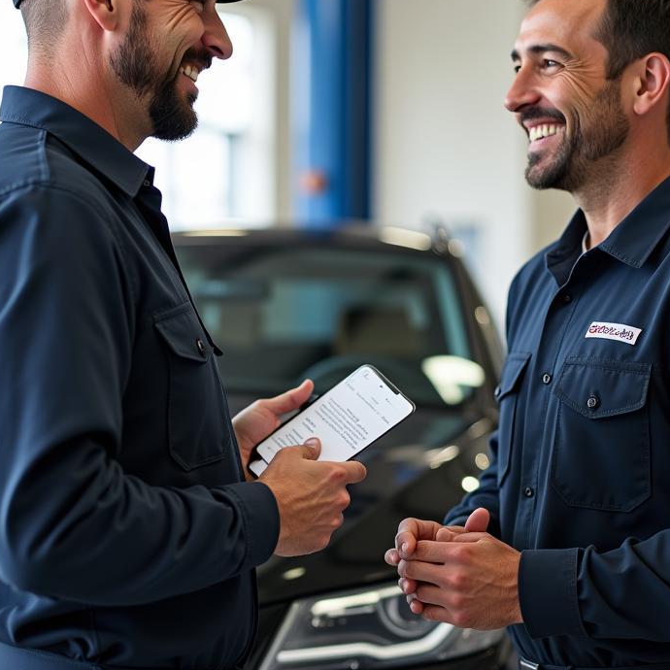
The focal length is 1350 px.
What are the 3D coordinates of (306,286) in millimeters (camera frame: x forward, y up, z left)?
(3689, 131, 78)

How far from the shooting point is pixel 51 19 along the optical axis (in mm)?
1495

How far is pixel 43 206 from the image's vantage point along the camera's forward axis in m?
1.33

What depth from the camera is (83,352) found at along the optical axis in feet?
4.21

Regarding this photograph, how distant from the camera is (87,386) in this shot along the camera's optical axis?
128cm

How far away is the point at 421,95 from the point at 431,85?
0.17m

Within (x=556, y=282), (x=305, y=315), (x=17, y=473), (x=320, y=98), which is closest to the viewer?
(x=17, y=473)

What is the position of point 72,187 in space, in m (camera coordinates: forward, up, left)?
(1.36, 0.15, 0.26)

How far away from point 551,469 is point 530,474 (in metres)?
0.06

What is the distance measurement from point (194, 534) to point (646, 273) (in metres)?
0.68

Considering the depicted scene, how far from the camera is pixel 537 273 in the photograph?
79.3 inches

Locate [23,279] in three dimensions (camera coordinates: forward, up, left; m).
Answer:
(1.28, 0.05, 0.29)

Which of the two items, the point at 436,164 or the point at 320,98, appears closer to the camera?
the point at 320,98

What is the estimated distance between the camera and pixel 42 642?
1420 mm

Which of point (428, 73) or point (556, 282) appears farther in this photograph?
point (428, 73)

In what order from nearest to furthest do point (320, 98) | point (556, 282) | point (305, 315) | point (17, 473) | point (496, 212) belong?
point (17, 473) < point (556, 282) < point (305, 315) < point (320, 98) < point (496, 212)

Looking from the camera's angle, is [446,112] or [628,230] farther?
[446,112]

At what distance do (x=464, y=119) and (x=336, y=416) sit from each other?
518 inches

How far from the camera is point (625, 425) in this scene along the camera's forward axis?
1.63 metres

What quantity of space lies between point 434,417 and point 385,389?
1.32 m

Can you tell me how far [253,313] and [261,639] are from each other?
1.53m

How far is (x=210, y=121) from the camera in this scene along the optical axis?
14391 mm

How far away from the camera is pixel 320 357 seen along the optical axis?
11.7 feet
